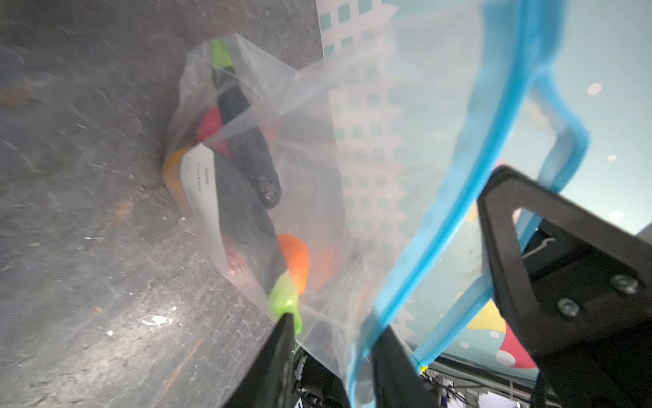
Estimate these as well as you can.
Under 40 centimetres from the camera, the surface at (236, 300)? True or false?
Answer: True
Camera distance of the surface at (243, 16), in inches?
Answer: 12.8 inches
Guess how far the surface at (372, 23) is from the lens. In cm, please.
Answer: 48.3 centimetres
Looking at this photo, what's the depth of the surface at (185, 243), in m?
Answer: 0.263 metres
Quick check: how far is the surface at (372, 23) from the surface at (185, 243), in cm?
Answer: 51.9 centimetres
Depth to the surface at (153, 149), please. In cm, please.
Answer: 23.4 centimetres
